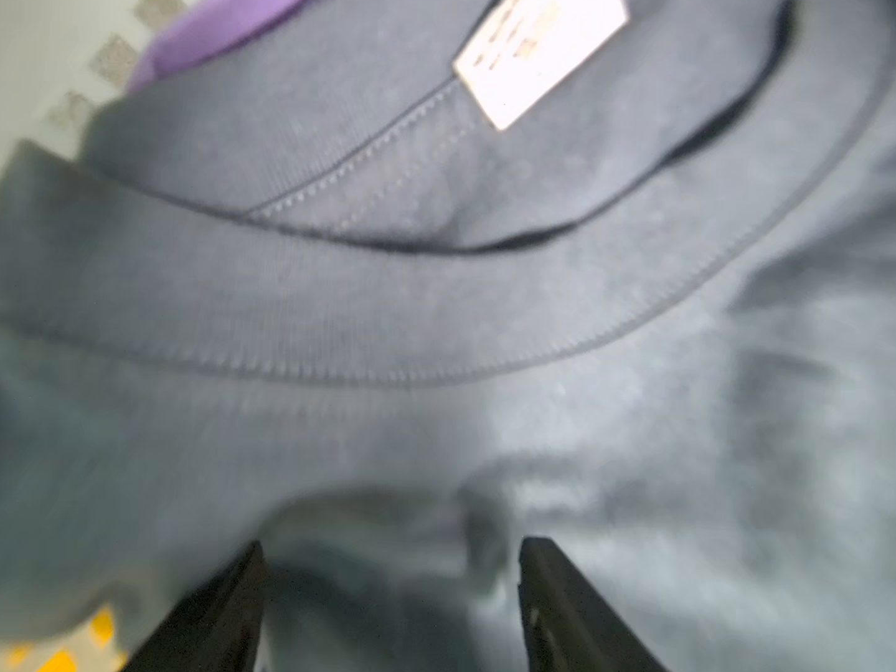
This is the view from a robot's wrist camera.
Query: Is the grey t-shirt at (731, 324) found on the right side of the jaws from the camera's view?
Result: yes
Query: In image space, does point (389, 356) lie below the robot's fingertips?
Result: no
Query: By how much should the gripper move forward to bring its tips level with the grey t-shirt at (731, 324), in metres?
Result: 0.019
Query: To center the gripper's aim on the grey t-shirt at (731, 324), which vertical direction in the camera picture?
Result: up
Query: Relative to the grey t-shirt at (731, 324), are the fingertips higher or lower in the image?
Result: lower
